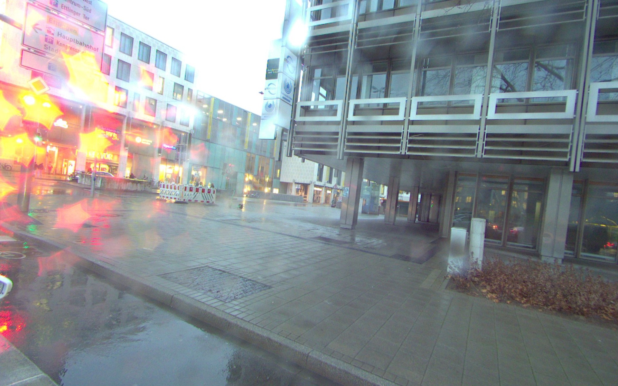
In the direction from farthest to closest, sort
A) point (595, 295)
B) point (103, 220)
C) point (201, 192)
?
point (201, 192)
point (103, 220)
point (595, 295)

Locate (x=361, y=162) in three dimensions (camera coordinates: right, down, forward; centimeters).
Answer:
(228, -169, 1417)

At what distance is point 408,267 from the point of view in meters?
7.49

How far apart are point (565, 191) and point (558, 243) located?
1.67 metres

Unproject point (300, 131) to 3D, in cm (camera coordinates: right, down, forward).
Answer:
(-45, -297, 1386)

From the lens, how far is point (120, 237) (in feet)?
23.7

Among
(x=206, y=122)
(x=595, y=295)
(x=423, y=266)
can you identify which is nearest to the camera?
(x=595, y=295)

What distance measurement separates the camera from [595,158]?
9.93m

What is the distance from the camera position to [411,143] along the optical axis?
12.6 metres

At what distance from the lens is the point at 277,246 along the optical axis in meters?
8.11

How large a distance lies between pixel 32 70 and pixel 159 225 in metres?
5.54

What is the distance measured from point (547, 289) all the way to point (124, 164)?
164 feet

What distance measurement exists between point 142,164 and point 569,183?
53438mm

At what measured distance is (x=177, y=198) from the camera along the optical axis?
19.2m

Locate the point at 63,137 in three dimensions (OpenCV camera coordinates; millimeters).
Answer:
(-32153, -8022, 41423)

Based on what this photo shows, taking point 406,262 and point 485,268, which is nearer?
point 485,268

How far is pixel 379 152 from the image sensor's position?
39.4ft

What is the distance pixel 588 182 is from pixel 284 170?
69831mm

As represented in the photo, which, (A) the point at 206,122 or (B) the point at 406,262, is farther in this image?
(A) the point at 206,122

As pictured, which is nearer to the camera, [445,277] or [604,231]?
[445,277]

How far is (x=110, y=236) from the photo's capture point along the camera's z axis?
23.4 ft

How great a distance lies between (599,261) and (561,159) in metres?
5.49

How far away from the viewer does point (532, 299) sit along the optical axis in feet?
18.6
